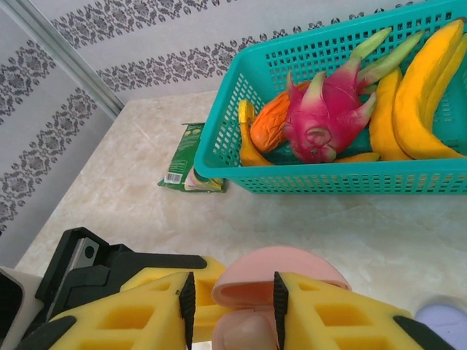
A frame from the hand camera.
Input: Find: distance between gripper tips and the lilac case at (441, 321). Use millimetres.
Output: Approximately 257 millimeters.
